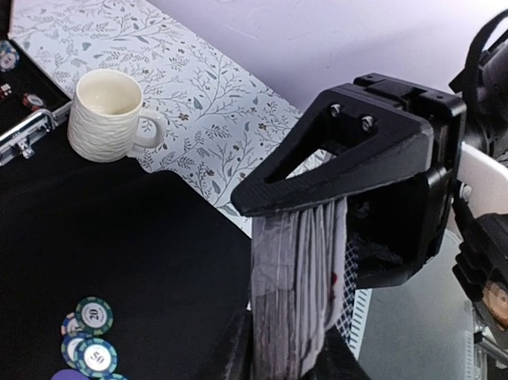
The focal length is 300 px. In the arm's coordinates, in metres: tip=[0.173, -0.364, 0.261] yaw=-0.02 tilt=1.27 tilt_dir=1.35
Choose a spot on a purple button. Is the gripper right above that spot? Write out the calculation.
Purple button: pixel (67, 374)
Going straight down, the gripper lands at: (281, 321)
Error right in the image ≈ -0.081 m
Error up in the image ≈ -0.037 m
Image right, in the arm's axes = (cos(yaw), sin(yaw)) = (cos(-0.02), sin(-0.02)) = (1.000, -0.020)
Image up, in the arm's axes = (-sin(yaw), cos(yaw)) = (0.020, 1.000)
Move = error right × image right + error up × image up = -0.081 × (1.000, -0.020) + (-0.037) × (0.020, 1.000) = (-0.082, -0.035) m
Goal = tip + move = (0.173, -0.364) + (-0.082, -0.035) = (0.091, -0.399) m
Distance to move = √((-0.082)² + (-0.035)²) = 0.089 m
Lined up (within 0.02 m)? 0.089 ≥ 0.02, so no
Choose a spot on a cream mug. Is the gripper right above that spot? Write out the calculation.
Cream mug: pixel (107, 129)
Going straight down, the gripper lands at: (281, 321)
Error right in the image ≈ -0.125 m
Error up in the image ≈ 0.222 m
Image right, in the arm's axes = (cos(yaw), sin(yaw)) = (cos(-0.02), sin(-0.02)) = (1.000, -0.020)
Image up, in the arm's axes = (-sin(yaw), cos(yaw)) = (0.020, 1.000)
Move = error right × image right + error up × image up = -0.125 × (1.000, -0.020) + 0.222 × (0.020, 1.000) = (-0.121, 0.225) m
Goal = tip + move = (0.173, -0.364) + (-0.121, 0.225) = (0.052, -0.139) m
Distance to move = √((-0.121)² + 0.225²) = 0.255 m
Lined up (within 0.02 m)? 0.255 ≥ 0.02, so no
